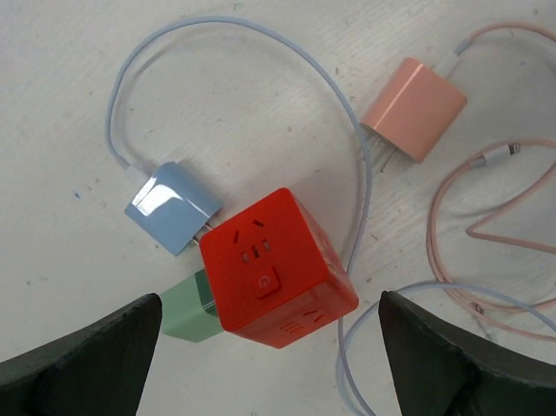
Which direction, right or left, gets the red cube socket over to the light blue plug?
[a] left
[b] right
a
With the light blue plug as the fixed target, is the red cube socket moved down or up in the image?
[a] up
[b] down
a
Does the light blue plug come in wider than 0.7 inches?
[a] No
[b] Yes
b
